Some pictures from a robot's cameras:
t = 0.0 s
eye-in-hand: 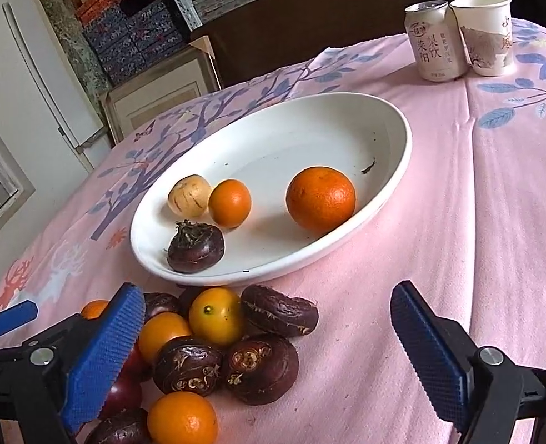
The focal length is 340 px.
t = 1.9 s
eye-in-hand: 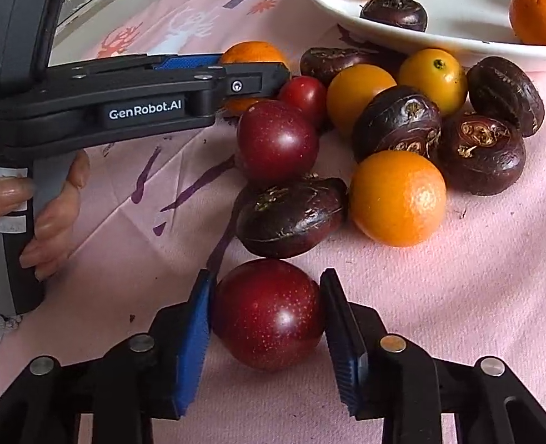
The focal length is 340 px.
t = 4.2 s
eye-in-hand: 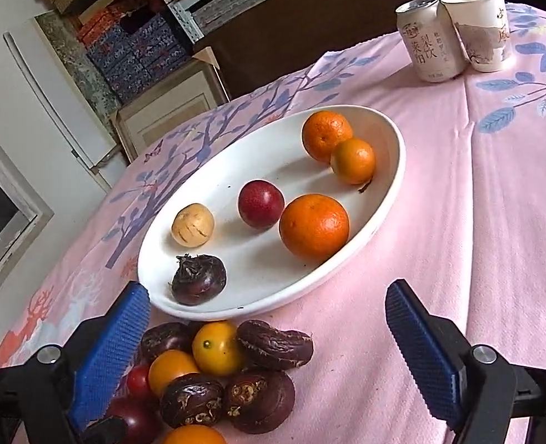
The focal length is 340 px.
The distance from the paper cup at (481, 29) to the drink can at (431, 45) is six centimetres.
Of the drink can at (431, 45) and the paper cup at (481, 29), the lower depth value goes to the paper cup.
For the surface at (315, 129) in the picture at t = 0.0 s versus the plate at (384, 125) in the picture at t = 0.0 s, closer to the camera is the plate at (384, 125) in the picture at t = 0.0 s.
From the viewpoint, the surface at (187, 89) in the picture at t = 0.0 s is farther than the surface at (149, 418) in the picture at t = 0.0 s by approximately one hundred eleven centimetres.
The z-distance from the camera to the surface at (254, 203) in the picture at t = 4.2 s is twenty-eight centimetres.
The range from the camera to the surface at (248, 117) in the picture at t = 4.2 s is fifty-five centimetres.
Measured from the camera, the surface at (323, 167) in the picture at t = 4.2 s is thirty-two centimetres away.
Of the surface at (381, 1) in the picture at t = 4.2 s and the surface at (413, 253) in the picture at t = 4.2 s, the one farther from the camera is the surface at (381, 1) in the picture at t = 4.2 s.
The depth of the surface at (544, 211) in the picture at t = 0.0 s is sixteen centimetres.
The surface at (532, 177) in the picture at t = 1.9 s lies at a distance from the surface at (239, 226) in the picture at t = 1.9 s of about thirteen centimetres.
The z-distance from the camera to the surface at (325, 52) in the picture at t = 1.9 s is seventeen centimetres.
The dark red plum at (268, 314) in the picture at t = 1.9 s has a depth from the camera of ten centimetres.
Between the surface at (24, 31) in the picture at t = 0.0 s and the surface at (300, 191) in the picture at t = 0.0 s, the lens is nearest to the surface at (300, 191) in the picture at t = 0.0 s.
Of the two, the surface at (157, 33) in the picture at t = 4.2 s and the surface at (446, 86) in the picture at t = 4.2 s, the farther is the surface at (157, 33) in the picture at t = 4.2 s.
